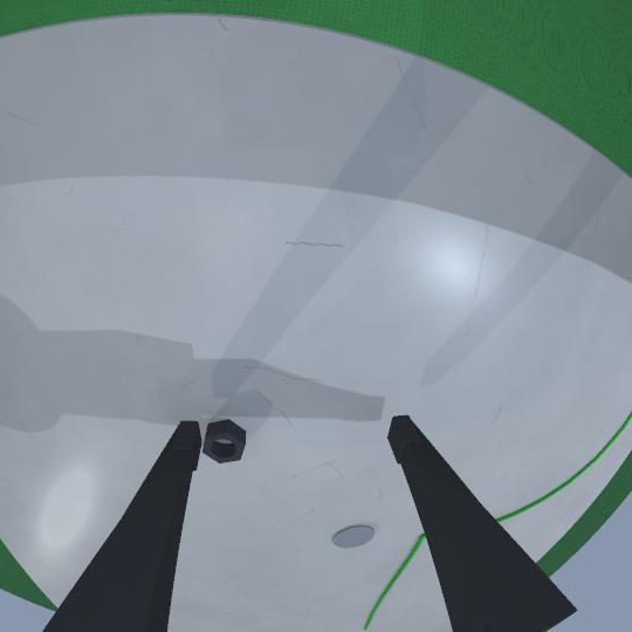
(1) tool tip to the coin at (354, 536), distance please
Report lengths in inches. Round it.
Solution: 4
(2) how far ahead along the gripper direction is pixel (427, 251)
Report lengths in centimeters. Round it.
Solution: 1
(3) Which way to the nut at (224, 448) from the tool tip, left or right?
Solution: left
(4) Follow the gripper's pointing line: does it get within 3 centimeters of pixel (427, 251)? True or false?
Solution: false
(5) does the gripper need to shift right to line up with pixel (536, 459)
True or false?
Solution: true
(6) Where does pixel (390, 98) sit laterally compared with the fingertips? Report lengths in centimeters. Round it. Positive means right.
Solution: 3
